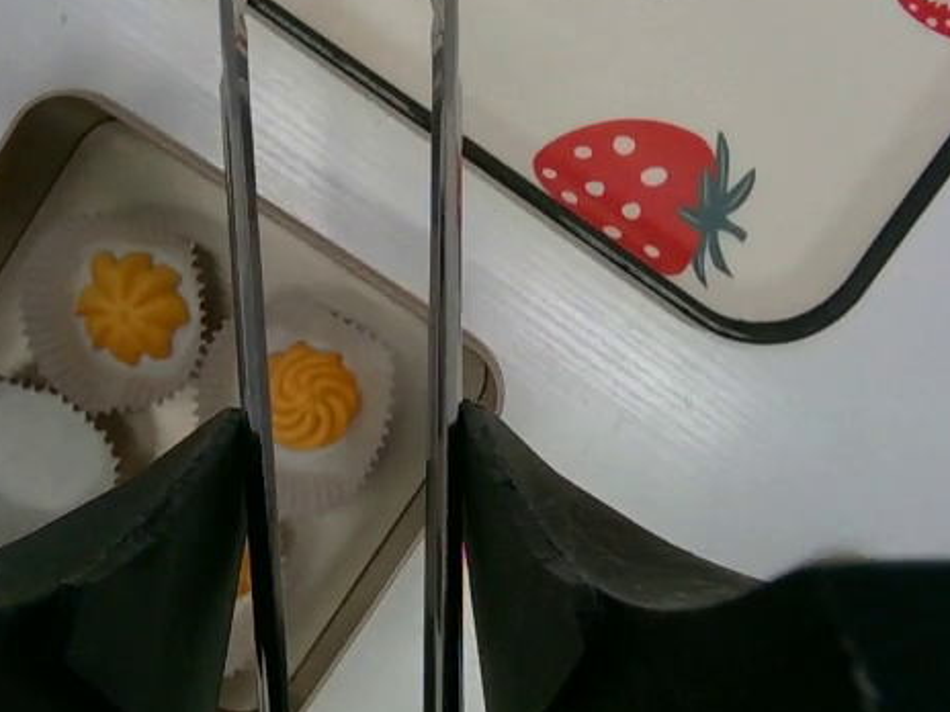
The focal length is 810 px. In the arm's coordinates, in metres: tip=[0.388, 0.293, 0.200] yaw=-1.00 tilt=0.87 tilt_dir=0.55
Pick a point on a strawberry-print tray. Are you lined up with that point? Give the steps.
Strawberry-print tray: pixel (744, 35)
Going straight down, the gripper lands at: (363, 370)
Offset right in the image ≈ 0.146 m
Offset up in the image ≈ 0.125 m
Image right, in the arm's axes = (cos(yaw), sin(yaw)) = (cos(-1.00), sin(-1.00)) = (0.540, -0.841)
Image up, in the arm's axes = (-sin(yaw), cos(yaw)) = (0.841, 0.540)
Move = offset right × image right + offset up × image up = 0.146 × (0.540, -0.841) + 0.125 × (0.841, 0.540) = (0.184, -0.055) m
New position = tip + move = (0.388, 0.293) + (0.184, -0.055) = (0.572, 0.238) m
Length of the move = √(0.184² + (-0.055)²) = 0.192 m
Lined up (within 0.02 m)? 0.192 ≥ 0.02, so no
